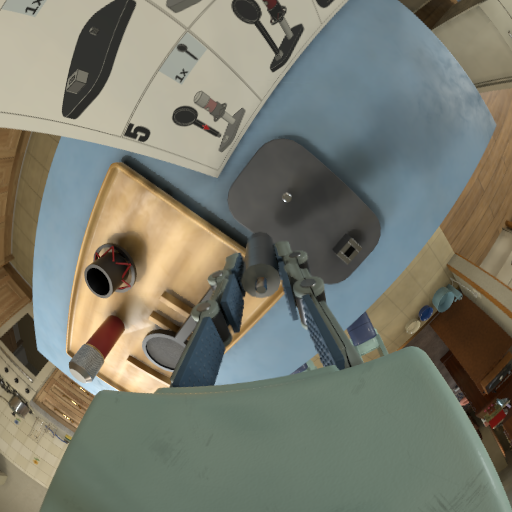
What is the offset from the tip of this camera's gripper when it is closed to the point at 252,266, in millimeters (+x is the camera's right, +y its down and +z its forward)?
(-6, -5, -18)

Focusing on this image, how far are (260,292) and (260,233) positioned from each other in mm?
87

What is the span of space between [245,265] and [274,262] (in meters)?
0.021

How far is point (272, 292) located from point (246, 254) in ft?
0.138

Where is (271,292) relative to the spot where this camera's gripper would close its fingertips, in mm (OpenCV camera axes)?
(8, 15, -11)

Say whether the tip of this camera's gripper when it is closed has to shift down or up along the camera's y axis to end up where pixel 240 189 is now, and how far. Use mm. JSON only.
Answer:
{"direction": "up", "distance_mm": 89}

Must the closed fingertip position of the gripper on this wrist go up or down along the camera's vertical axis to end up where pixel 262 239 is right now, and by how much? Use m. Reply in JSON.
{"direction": "up", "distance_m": 0.027}

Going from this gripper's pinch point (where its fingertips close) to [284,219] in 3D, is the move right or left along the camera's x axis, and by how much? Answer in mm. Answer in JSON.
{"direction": "right", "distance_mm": 31}

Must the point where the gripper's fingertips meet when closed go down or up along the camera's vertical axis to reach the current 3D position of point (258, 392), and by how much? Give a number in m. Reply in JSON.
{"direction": "down", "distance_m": 0.018}

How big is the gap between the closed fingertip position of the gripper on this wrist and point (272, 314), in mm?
188

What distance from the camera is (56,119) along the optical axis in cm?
8.2

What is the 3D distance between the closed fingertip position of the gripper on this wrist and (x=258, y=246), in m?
0.024

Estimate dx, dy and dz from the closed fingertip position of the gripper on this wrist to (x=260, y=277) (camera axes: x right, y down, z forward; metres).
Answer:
(0.000, 0.003, -0.016)

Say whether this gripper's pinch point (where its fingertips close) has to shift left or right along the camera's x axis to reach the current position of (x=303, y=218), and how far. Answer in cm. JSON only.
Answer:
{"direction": "right", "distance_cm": 5.4}

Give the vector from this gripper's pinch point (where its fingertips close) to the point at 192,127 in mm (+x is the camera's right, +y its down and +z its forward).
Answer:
(-63, -132, 9)

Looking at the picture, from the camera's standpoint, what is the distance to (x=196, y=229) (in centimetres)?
28.3

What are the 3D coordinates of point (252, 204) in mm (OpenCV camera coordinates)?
(-4, -61, 258)

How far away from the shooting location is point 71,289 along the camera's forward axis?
33.7cm

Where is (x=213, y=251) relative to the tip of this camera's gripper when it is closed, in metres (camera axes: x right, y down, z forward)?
(-0.060, -0.018, 0.125)

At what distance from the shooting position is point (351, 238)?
9.87 inches
